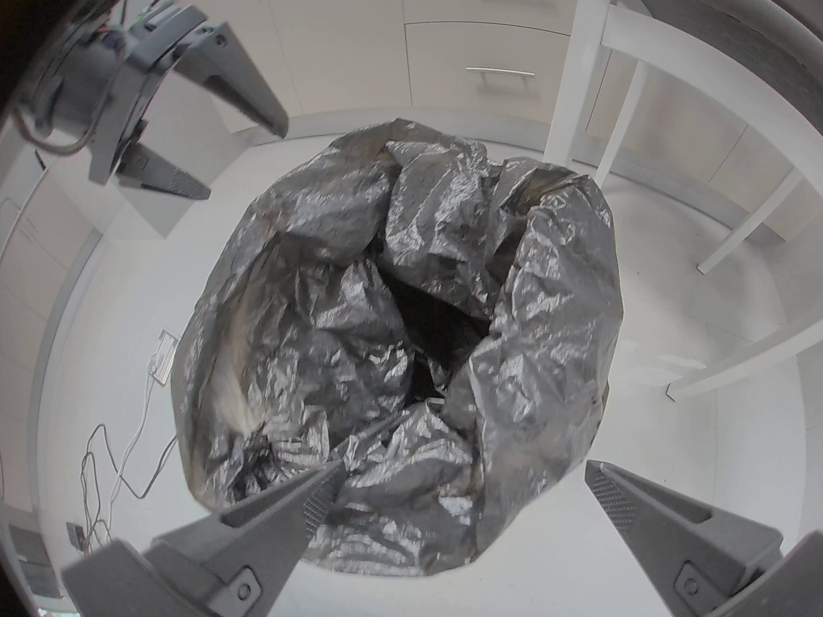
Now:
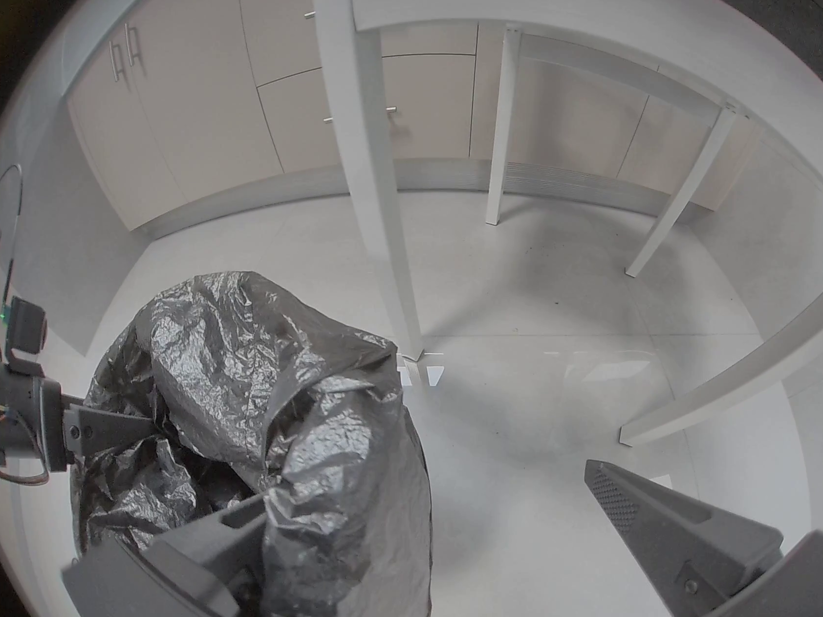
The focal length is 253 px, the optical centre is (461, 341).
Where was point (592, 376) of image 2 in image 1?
[655, 337]
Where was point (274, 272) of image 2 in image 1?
hidden
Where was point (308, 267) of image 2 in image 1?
hidden
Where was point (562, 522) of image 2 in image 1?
[612, 441]
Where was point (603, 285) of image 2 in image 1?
[677, 271]
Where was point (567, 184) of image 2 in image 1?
[663, 178]
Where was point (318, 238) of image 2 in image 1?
hidden
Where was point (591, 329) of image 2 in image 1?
[661, 302]
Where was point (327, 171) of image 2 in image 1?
[451, 113]
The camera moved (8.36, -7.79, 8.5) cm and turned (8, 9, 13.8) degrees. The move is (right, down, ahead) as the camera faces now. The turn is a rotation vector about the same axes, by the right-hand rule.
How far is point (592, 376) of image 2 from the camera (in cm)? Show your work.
Match in image 1: (655, 337)
Lens distortion: too large to triangulate
Estimated depth ~ 35.7 cm
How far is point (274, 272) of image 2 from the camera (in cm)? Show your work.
Match in image 1: hidden, so can't triangulate
Estimated depth ~ 44.5 cm
